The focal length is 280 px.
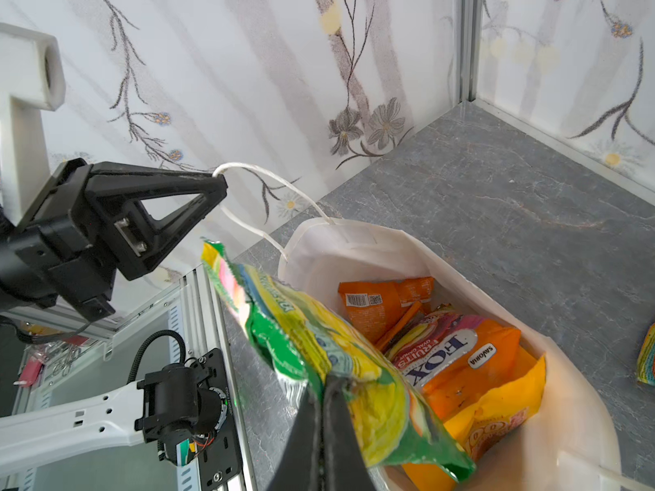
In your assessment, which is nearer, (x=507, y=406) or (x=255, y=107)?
(x=507, y=406)

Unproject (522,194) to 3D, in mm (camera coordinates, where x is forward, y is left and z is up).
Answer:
(483, -331, 81)

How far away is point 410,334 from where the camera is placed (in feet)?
1.03

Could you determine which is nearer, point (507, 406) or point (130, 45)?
point (507, 406)

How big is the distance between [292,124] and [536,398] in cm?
50.8

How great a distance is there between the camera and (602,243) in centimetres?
40.9

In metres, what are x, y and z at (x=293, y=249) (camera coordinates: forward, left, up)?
(0.267, 0.033, -0.003)

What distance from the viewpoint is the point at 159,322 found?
0.65 metres

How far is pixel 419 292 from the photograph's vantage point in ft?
1.18

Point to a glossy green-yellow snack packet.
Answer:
(292, 336)

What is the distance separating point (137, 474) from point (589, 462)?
639 mm

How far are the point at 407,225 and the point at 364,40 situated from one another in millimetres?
318

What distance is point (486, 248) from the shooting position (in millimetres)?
461

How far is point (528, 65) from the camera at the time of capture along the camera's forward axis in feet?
1.61

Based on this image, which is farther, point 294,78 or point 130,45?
point 294,78

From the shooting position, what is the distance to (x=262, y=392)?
0.48 meters

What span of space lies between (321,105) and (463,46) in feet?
1.00

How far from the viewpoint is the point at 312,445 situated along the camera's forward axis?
69 mm
